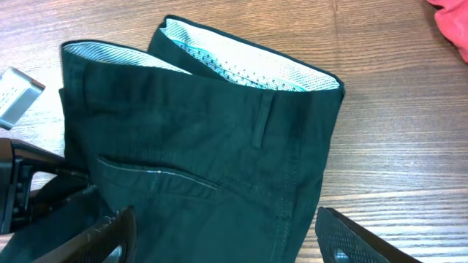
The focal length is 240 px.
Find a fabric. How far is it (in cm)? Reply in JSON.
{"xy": [200, 115], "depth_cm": 24.0}
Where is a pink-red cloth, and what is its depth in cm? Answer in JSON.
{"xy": [452, 14], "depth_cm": 22.5}
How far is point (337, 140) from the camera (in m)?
0.237
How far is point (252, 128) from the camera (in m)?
0.234
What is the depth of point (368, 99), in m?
0.238
